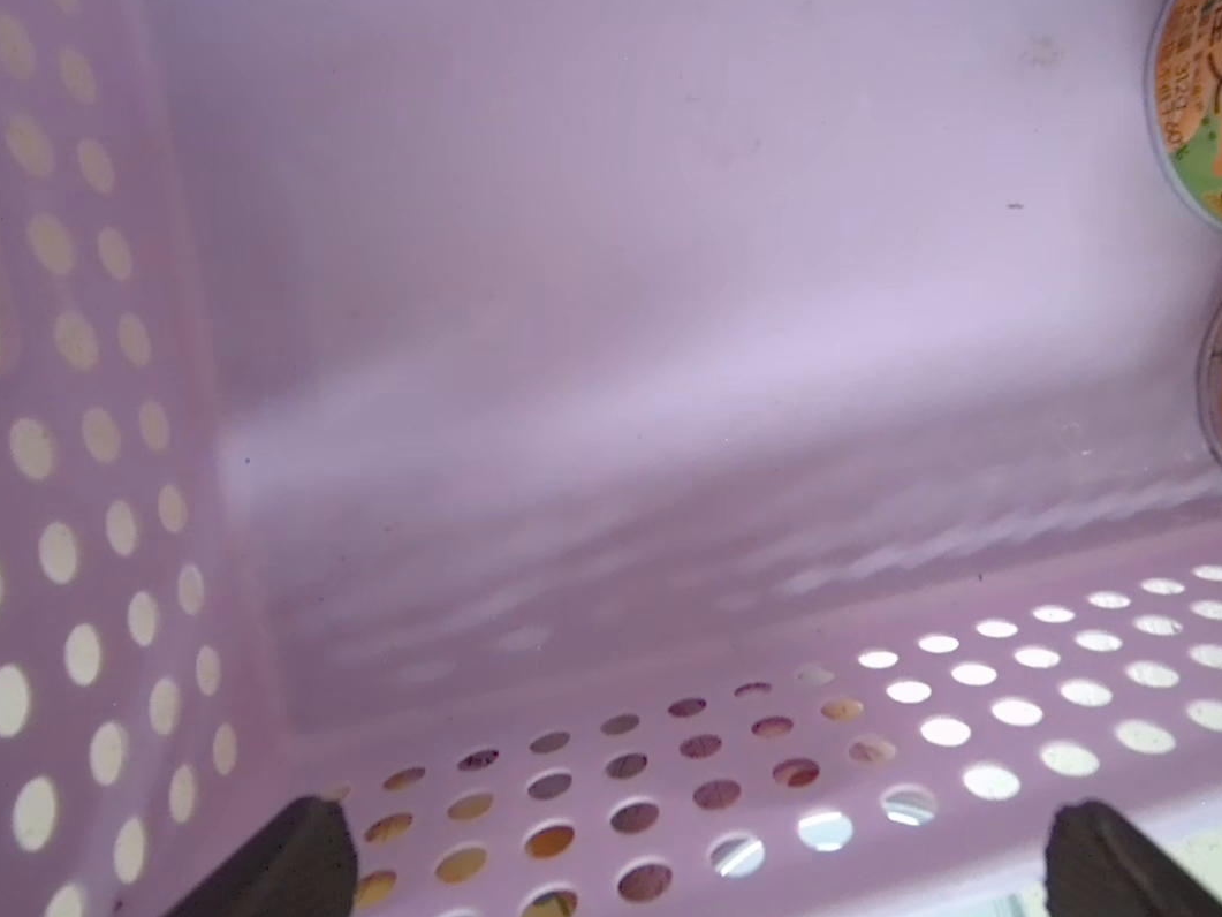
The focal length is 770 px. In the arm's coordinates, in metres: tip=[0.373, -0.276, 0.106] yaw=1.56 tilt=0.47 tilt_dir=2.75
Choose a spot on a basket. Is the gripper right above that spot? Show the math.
Basket: at (442, 279)
Where the gripper would land: (625, 623)
Gap right in the picture ≈ -0.040 m
Gap up in the picture ≈ 0.075 m
Picture right, in the arm's axes = (cos(yaw), sin(yaw)) = (cos(1.56), sin(1.56)) = (0.011, 1.000)
Picture up, in the arm's axes = (-sin(yaw), cos(yaw)) = (-1.000, 0.011)
Move = gap right × picture right + gap up × picture up = -0.040 × (0.011, 1.000) + 0.075 × (-1.000, 0.011) = (-0.075, -0.039) m
New position = tip + move = (0.373, -0.276) + (-0.075, -0.039) = (0.298, -0.315) m
Length of the move = √((-0.075)² + (-0.039)²) = 0.085 m
Lined up (within 0.02 m)? 0.085 ≥ 0.02, so no
